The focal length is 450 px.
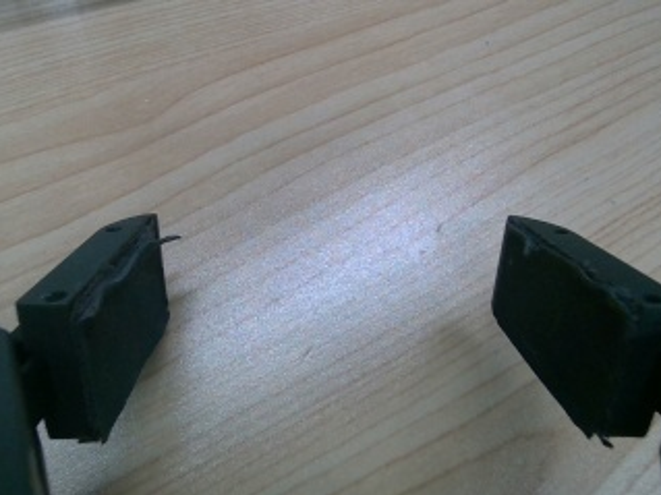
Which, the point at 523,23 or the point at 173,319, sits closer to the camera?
the point at 173,319

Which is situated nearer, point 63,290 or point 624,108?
point 63,290

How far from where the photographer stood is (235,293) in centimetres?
10.9

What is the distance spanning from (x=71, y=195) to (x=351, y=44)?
0.104 meters

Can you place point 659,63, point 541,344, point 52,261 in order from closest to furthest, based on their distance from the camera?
1. point 541,344
2. point 52,261
3. point 659,63

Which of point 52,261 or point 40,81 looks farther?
point 40,81

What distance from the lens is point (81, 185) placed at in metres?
0.116

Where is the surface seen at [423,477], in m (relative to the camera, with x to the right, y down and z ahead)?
(0.020, 0.049, 0.096)

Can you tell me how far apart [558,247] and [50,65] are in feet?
0.486

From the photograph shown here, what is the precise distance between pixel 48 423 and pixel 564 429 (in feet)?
0.345

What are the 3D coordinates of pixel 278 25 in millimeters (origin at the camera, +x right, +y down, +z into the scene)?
(-18, -78, 156)

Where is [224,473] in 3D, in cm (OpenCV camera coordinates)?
(-2.2, 4.6, 9.1)

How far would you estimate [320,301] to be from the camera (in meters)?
0.111

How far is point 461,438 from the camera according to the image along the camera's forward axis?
0.332ft

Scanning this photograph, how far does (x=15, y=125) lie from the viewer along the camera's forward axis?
0.122 m

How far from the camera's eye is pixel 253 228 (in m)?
0.118

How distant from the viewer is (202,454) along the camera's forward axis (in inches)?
3.61

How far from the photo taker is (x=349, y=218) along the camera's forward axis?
124 millimetres

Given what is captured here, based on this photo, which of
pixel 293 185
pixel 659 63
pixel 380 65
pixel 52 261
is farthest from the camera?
pixel 659 63

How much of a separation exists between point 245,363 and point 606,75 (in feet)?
0.534

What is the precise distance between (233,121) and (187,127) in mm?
14

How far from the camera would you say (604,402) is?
0.072 meters
